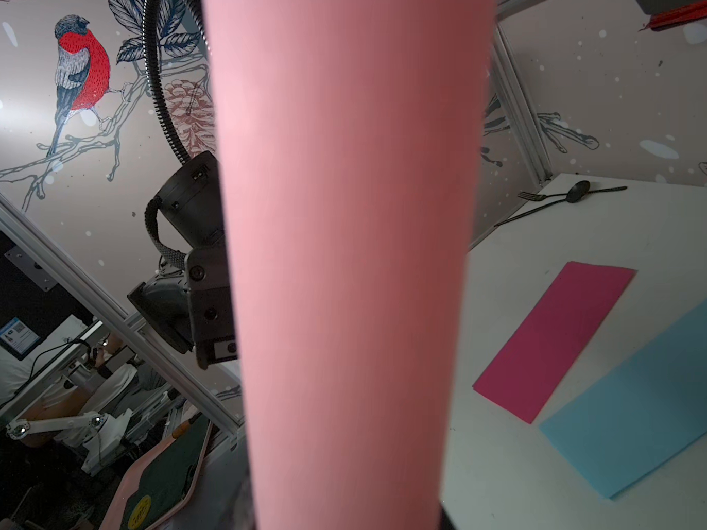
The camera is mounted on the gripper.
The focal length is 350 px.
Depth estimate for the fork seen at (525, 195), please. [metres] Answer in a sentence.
The estimated depth of the fork seen at (525, 195) from the camera is 0.870 metres.
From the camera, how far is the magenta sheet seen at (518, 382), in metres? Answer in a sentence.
Relative to the camera, the magenta sheet seen at (518, 382) sits at a depth of 0.543 metres.
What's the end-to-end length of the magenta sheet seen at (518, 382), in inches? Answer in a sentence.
The actual length of the magenta sheet seen at (518, 382) is close to 11.6 inches.
